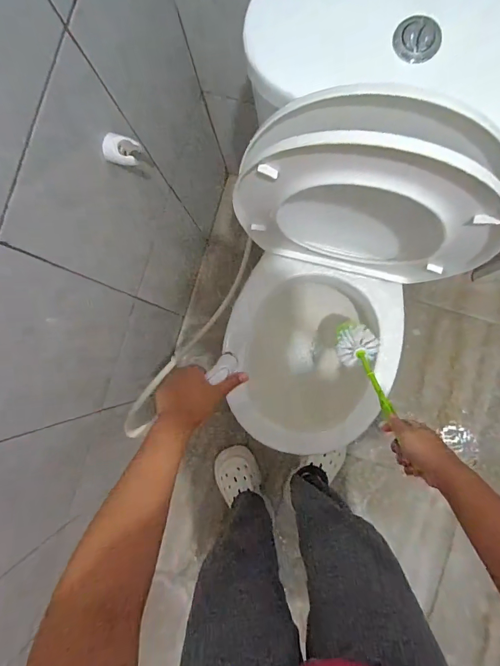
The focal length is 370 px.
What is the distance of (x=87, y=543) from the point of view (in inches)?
12.99

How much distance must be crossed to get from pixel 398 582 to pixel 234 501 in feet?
1.82

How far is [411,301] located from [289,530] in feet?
2.48

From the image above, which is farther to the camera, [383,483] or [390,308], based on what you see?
[383,483]

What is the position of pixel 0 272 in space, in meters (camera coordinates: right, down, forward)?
(-0.282, -0.069, 0.424)

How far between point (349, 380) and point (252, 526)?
484 mm

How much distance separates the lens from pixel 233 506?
3.413ft

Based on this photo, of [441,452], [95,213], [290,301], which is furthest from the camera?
[290,301]

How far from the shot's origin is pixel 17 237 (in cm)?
43.3

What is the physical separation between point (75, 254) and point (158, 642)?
3.594ft

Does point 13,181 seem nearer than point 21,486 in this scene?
Yes

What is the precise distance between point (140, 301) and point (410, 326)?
2.596 feet

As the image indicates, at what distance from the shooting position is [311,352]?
101.2cm

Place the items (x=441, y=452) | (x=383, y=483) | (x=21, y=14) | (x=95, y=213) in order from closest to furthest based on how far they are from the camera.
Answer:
(x=21, y=14), (x=441, y=452), (x=95, y=213), (x=383, y=483)

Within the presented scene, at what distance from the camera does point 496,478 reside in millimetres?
1060

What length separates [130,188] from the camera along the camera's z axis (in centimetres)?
66.1

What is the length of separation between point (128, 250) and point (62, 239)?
18.8 centimetres

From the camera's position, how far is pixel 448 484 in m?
0.44

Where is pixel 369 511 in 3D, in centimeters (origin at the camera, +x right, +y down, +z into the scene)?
(35.3, 52.9, 111.1)

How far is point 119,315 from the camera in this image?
752mm

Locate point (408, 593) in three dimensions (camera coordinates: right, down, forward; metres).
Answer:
(0.232, 0.383, 0.550)

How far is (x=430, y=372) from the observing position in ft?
3.71

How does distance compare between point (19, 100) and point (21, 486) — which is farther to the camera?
point (21, 486)
